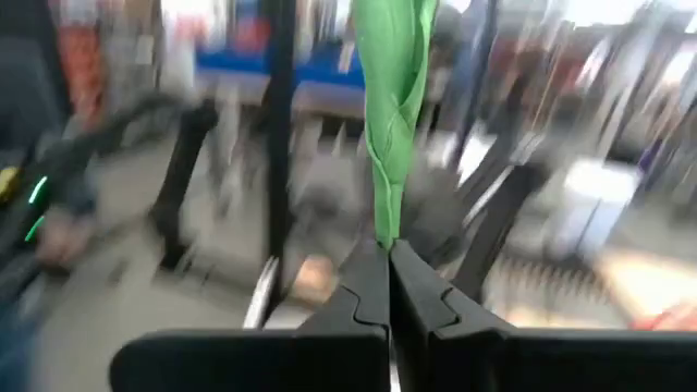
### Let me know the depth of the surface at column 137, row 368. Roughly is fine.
4 centimeters

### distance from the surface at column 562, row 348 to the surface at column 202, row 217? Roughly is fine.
242 centimeters

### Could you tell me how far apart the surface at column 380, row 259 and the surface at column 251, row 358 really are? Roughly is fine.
6 centimeters

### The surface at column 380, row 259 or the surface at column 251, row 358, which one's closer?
the surface at column 251, row 358

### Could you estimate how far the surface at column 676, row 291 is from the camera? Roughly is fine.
88 centimeters

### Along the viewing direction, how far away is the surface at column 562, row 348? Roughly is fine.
3 centimeters

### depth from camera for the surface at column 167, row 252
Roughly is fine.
72 centimeters

